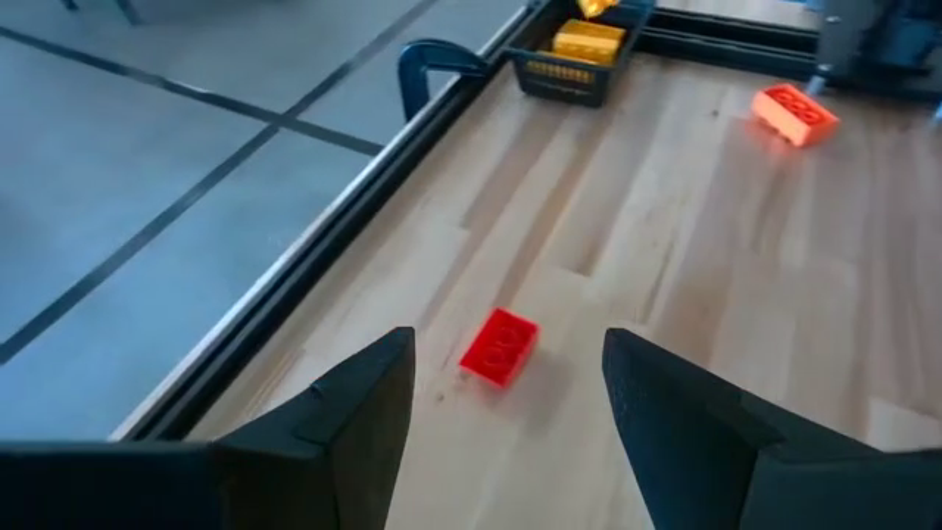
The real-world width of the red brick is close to 0.034 m.
